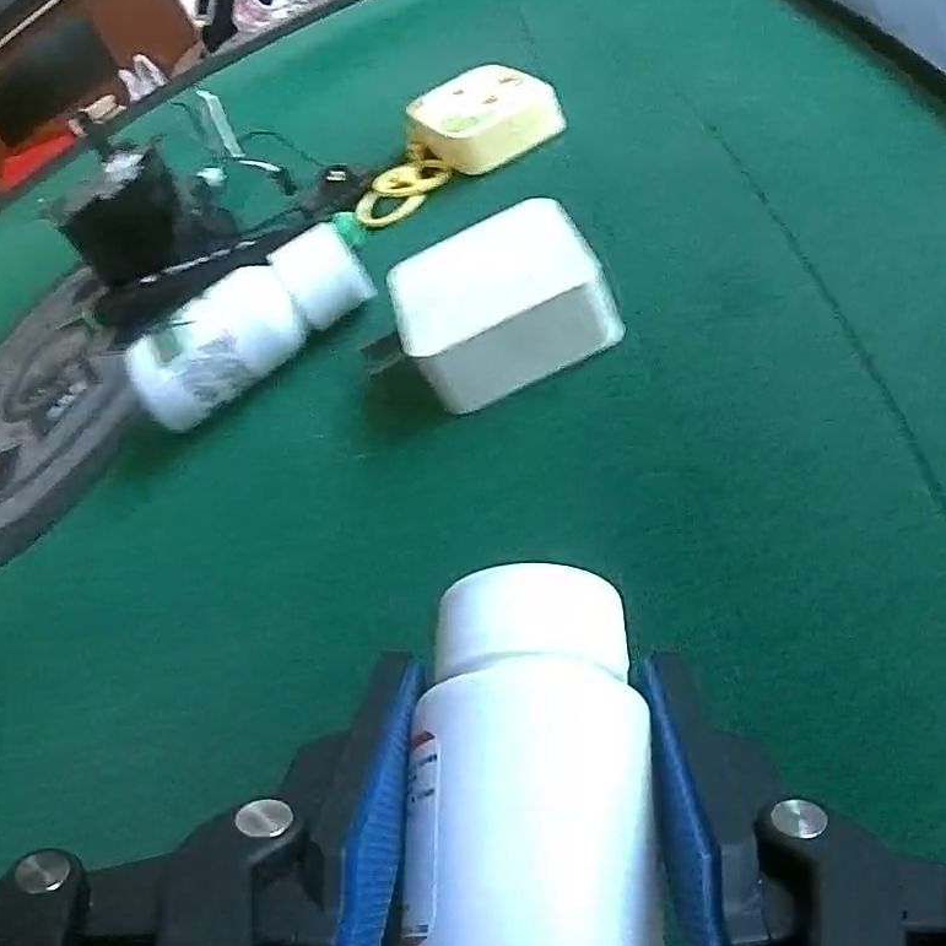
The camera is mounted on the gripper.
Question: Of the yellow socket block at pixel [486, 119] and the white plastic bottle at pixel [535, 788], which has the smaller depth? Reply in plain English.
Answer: The white plastic bottle, by the look of it.

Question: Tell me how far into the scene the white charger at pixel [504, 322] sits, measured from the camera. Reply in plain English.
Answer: 7.0 inches.

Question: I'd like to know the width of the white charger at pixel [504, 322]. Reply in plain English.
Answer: roughly 2.1 inches

